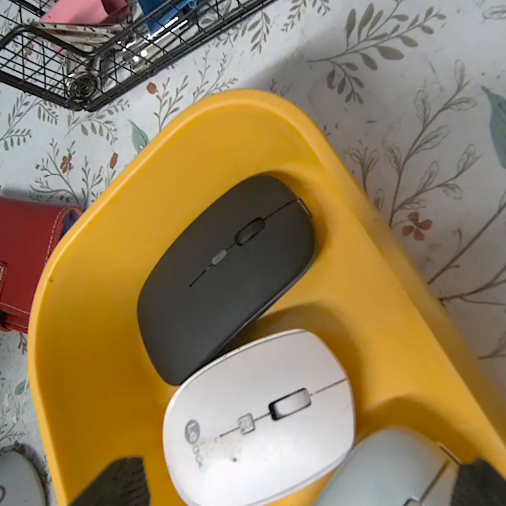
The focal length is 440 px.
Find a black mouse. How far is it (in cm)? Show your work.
Position in the image: (241, 256)
Opposite edges: (144, 346), (299, 200)
Size in pixels = sqrt((299 - 144)^2 + (346 - 200)^2) = 213 px
Physical size ≈ 10.6 cm
Depth = focal length * physical size / size in pixels = 440 * 10.6 / 213 = 21.9 cm
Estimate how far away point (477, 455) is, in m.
0.167
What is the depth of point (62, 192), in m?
0.307
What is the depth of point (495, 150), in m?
0.183
